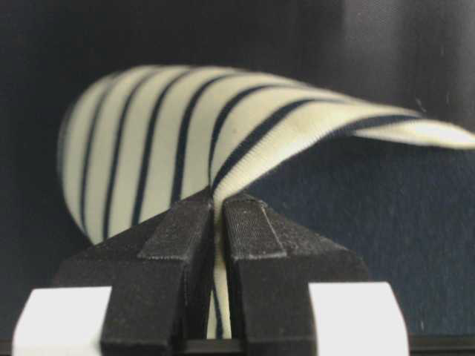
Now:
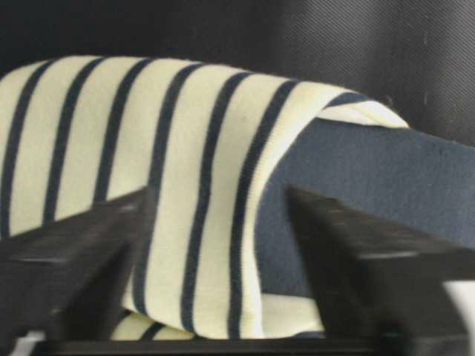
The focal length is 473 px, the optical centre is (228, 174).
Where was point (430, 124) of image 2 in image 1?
[451, 118]
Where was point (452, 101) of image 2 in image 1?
[469, 98]
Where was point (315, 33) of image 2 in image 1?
[351, 53]
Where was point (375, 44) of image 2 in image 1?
[401, 58]
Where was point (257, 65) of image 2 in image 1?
[307, 82]
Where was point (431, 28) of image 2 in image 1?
[446, 41]
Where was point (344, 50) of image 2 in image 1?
[376, 64]
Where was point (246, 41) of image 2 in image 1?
[297, 64]
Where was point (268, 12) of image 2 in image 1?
[312, 40]
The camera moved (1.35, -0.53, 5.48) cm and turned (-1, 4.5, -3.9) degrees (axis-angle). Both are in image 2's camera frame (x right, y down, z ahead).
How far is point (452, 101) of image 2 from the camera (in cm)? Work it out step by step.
Same point in image 1: (469, 98)
Lens distortion: small
Without the rotation = (469, 98) rotated by (1, -4.5, 3.9) degrees = (429, 107)
Shift in x = 429 - 452 = -23 px
Pixels from centre = 429 - 228 = 201 px
Depth = (focal length × move right - pixels from centre × move ahead) / shift = (473 × 1.35 - 201 × 5.48) / (-23) = (638.55 - 1101.48) / (-23) = -462.93 / (-23) = 20.1 cm
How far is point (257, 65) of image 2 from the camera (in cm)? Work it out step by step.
Same point in image 1: (307, 82)
Lens distortion: small
Without the rotation = (307, 82) rotated by (1, -4.5, 3.9) degrees = (276, 79)
Shift in x = 276 - 257 = 19 px
Pixels from centre = 276 - 228 = 48 px
Depth = (focal length × move right - pixels from centre × move ahead) / shift = (473 × 1.35 - 48 × 5.48) / 19 = (638.55 - 263.04) / 19 = 375.51 / 19 = 19.8 cm
